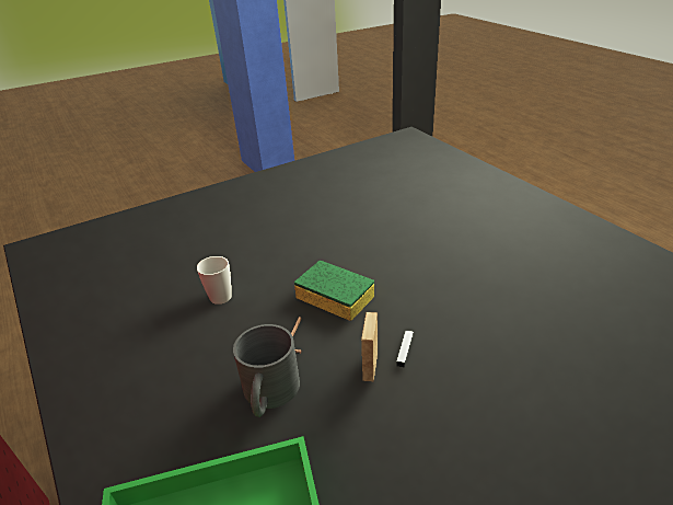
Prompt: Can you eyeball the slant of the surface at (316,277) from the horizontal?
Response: 0°

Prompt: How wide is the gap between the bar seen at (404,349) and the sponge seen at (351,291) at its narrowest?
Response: 8 cm

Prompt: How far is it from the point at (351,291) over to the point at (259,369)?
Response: 22 cm

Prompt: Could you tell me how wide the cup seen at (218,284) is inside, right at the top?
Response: 4 cm

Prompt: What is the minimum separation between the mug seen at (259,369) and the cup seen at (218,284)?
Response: 15 cm

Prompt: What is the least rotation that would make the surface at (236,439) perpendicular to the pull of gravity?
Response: 0°

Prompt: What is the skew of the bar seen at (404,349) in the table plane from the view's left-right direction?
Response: 72°

